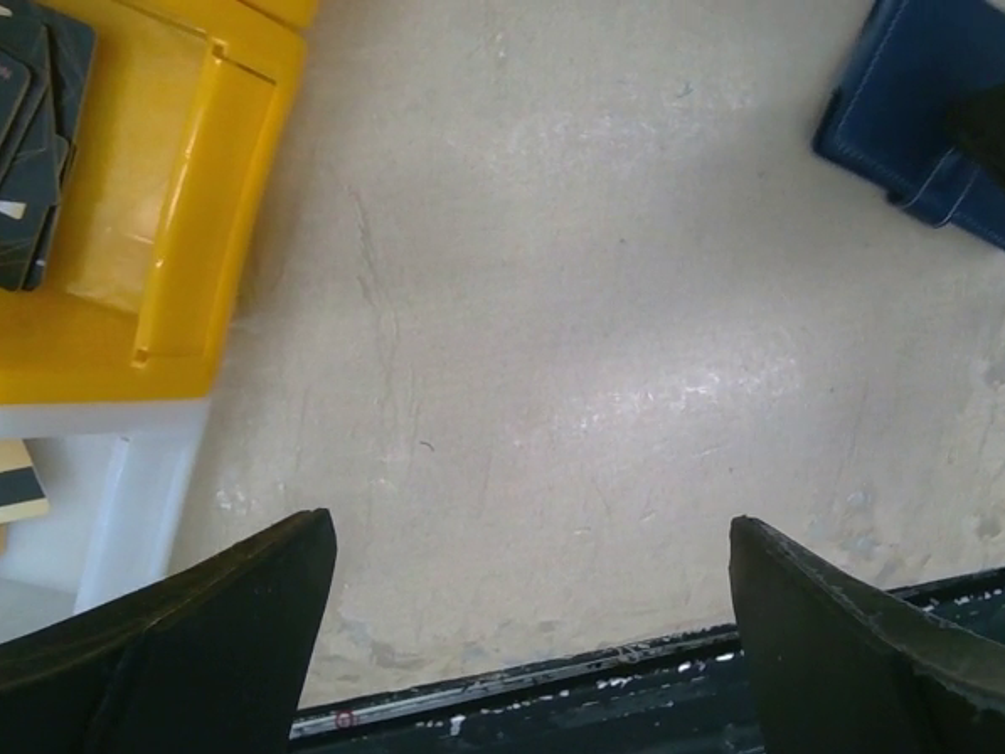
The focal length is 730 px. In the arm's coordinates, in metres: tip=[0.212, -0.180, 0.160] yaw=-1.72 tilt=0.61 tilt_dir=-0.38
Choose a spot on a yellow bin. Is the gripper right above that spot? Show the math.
Yellow bin: pixel (179, 185)
Spot straight below the gripper: (486, 376)
Offset right in the picture ≈ -0.089 m
Offset up in the picture ≈ 0.070 m
Picture right, in the arm's axes = (cos(yaw), sin(yaw)) = (cos(-1.72), sin(-1.72)) = (-0.149, -0.989)
Picture up, in the arm's axes = (-sin(yaw), cos(yaw)) = (0.989, -0.149)
Move = offset right × picture right + offset up × picture up = -0.089 × (-0.149, -0.989) + 0.070 × (0.989, -0.149) = (0.082, 0.078) m
Goal = tip + move = (0.212, -0.180) + (0.082, 0.078) = (0.294, -0.102) m
Length of the move = √(0.082² + 0.078²) = 0.113 m
Lined up (within 0.02 m)? 0.113 ≥ 0.02, so no
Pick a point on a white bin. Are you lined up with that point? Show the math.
White bin: pixel (128, 505)
Spot straight below the gripper: (486, 376)
Offset right in the picture ≈ -0.122 m
Offset up in the picture ≈ -0.031 m
Picture right, in the arm's axes = (cos(yaw), sin(yaw)) = (cos(-1.72), sin(-1.72)) = (-0.149, -0.989)
Picture up, in the arm's axes = (-sin(yaw), cos(yaw)) = (0.989, -0.149)
Move = offset right × picture right + offset up × picture up = -0.122 × (-0.149, -0.989) + (-0.031) × (0.989, -0.149) = (-0.012, 0.125) m
Goal = tip + move = (0.212, -0.180) + (-0.012, 0.125) = (0.200, -0.055) m
Length of the move = √((-0.012)² + 0.125²) = 0.126 m
Lined up (within 0.02 m)? 0.126 ≥ 0.02, so no
